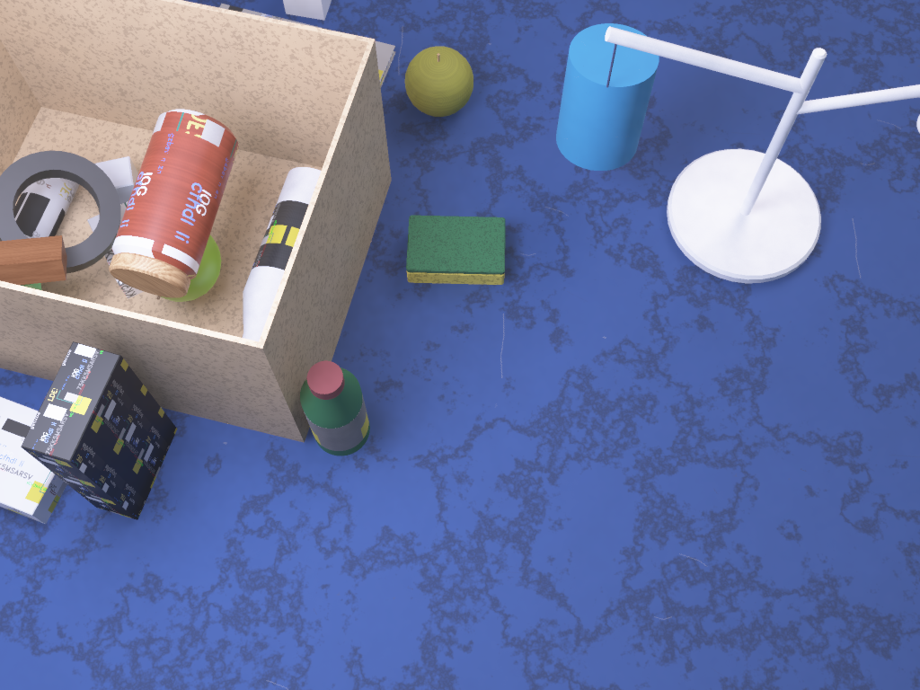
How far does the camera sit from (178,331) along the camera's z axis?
30.73 inches

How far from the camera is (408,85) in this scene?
108.3cm

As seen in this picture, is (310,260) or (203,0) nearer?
(310,260)

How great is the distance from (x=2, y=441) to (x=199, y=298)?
226 mm

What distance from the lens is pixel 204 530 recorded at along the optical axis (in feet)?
3.072

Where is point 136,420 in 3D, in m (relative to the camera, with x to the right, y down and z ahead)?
(-0.275, 0.064, 0.876)

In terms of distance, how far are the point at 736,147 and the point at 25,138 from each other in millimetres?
762

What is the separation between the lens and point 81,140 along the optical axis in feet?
3.629

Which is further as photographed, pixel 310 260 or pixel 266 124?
pixel 266 124

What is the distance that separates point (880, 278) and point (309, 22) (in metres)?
0.681

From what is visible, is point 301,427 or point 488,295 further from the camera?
point 488,295

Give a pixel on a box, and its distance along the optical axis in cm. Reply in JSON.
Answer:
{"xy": [101, 431], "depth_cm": 81.8}

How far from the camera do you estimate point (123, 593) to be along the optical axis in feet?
2.998

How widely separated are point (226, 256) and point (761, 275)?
1.764ft

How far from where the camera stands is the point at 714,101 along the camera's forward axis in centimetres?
112.7

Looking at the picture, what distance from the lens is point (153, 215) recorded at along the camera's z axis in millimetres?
869

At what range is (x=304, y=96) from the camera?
982 mm

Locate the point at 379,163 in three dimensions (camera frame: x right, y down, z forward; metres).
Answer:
(-0.079, -0.179, 1.014)
